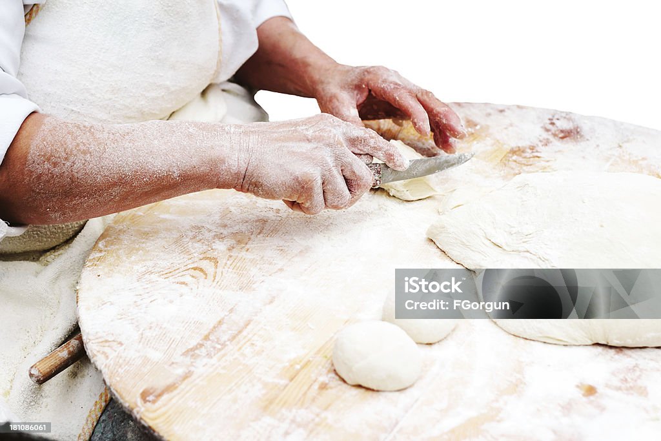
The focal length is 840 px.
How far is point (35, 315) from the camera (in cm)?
83.5
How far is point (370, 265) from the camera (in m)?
0.843
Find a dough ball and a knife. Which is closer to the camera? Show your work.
Dough ball: pixel (377, 356), depth ~ 70.0 cm
Knife: pixel (416, 168), depth ~ 93.1 cm
Depths: 70.0 < 93.1
Answer: dough ball
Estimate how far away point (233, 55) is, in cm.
106.9
